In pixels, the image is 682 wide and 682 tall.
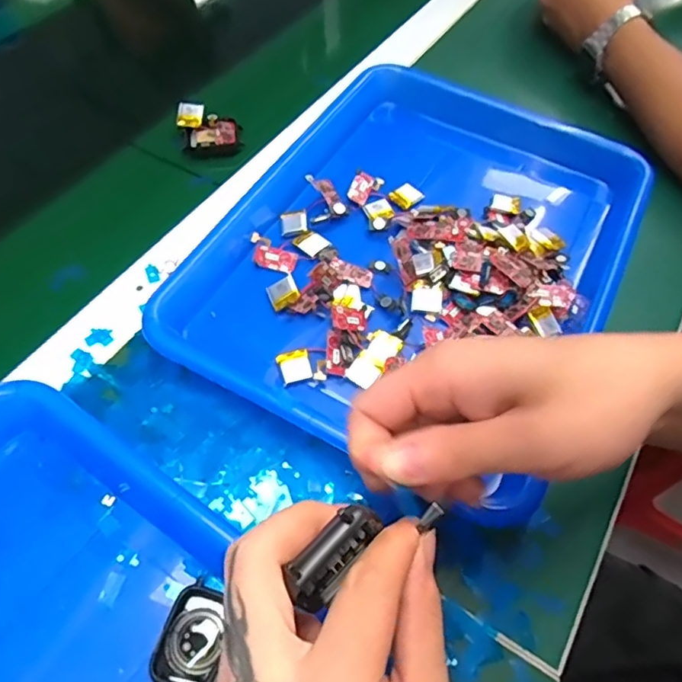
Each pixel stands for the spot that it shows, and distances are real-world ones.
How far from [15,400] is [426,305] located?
0.245m

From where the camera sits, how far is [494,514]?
280 millimetres

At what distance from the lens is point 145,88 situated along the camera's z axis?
120.8 cm

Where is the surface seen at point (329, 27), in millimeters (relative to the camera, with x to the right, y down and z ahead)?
(-24, -667, 1188)

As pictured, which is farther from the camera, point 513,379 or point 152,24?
point 152,24

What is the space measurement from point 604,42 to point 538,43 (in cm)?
7.8

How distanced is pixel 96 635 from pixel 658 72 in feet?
1.810

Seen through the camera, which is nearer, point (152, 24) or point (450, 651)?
point (450, 651)

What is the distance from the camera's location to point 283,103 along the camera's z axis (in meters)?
1.372

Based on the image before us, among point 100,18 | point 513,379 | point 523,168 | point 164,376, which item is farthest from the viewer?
point 100,18

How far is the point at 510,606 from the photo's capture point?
280mm

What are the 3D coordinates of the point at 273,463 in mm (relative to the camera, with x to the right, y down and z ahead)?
(-38, 69, 311)

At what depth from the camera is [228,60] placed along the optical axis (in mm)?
1180

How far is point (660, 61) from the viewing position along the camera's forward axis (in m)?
0.451

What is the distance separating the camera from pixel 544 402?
197 mm

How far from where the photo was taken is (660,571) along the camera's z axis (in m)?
0.960

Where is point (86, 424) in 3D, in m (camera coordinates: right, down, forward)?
(-0.133, 0.044, 0.290)

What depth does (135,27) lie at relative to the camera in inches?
44.76

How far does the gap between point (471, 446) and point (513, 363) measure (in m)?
0.034

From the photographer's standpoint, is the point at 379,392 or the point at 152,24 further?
the point at 152,24

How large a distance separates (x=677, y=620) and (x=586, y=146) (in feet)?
1.183

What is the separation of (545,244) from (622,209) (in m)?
0.072

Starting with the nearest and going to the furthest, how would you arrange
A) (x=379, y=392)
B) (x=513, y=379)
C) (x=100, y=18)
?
1. (x=513, y=379)
2. (x=379, y=392)
3. (x=100, y=18)
